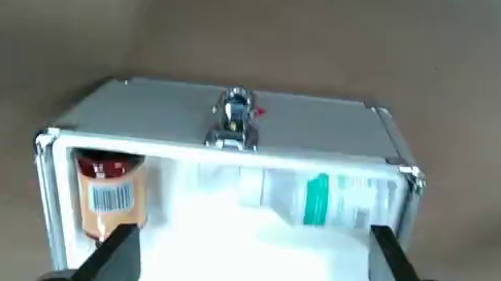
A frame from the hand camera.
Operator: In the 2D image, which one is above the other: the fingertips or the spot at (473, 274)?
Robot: The fingertips.
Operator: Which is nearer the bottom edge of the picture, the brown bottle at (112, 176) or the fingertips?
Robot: The fingertips.
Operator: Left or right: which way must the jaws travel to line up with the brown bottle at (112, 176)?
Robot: left
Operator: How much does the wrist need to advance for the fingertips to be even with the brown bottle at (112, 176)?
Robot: Approx. 102 millimeters.
